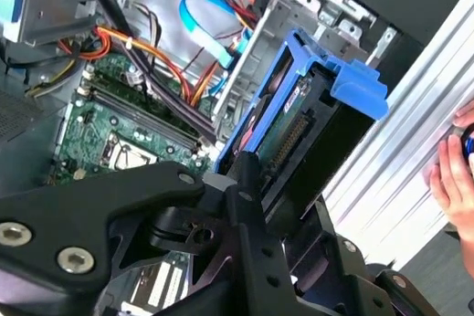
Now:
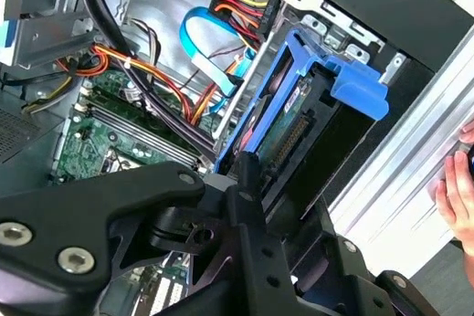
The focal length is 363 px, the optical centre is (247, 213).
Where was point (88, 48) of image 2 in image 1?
[90, 32]
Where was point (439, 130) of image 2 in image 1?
[433, 115]
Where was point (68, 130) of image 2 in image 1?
[71, 114]
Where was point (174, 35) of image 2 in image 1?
[174, 18]
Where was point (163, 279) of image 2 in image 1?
[163, 264]
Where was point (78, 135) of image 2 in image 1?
[80, 119]
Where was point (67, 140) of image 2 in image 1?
[69, 124]
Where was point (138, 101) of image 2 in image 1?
[139, 85]
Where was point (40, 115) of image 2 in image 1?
[43, 99]
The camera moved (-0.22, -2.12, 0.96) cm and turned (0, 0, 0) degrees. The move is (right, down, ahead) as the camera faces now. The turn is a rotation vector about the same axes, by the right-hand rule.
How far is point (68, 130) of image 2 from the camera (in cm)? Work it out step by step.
Same point in image 1: (71, 114)
Lens distortion: small
Without the rotation = (71, 114) rotated by (0, 0, 0) degrees = (71, 114)
Disparity in y = 114 − 130 = -16 px
Pixels from centre = 114 − 213 = -99 px
Depth = (focal length × move down − pixels from centre × move ahead) / disparity = (363 × (-2.12) − (-99) × 0.96) / (-16) = (-769.56 − (-95.04)) / (-16) = -674.52 / (-16) = 42.2 cm
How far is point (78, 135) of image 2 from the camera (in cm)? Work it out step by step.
Same point in image 1: (80, 119)
Lens distortion: small
Without the rotation = (80, 119) rotated by (0, 0, 0) degrees = (80, 119)
Disparity in y = 119 − 135 = -16 px
Pixels from centre = 119 − 213 = -94 px
Depth = (focal length × move down − pixels from centre × move ahead) / disparity = (363 × (-2.12) − (-94) × 0.96) / (-16) = (-769.56 − (-90.24)) / (-16) = -679.32 / (-16) = 42.5 cm
